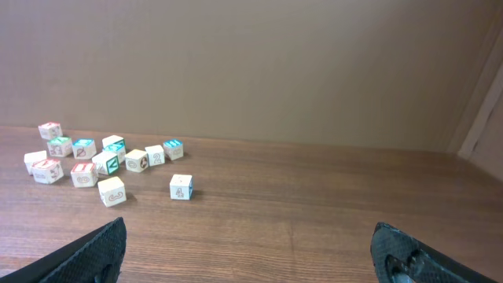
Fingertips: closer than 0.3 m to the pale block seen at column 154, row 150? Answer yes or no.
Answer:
no
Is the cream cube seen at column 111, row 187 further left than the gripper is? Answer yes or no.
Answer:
yes
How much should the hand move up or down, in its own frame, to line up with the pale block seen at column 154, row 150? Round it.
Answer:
15 cm down
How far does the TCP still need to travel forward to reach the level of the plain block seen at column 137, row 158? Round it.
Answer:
34 cm
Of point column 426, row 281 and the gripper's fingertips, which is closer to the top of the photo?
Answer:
the gripper's fingertips
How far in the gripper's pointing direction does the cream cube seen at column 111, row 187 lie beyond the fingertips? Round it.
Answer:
24 cm
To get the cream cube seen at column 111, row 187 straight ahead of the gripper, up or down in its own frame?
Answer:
down
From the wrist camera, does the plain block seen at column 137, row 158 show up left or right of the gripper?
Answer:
left
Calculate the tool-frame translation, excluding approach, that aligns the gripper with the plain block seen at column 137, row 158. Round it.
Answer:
21 cm left and 15 cm down
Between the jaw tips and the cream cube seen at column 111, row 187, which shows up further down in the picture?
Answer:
the jaw tips
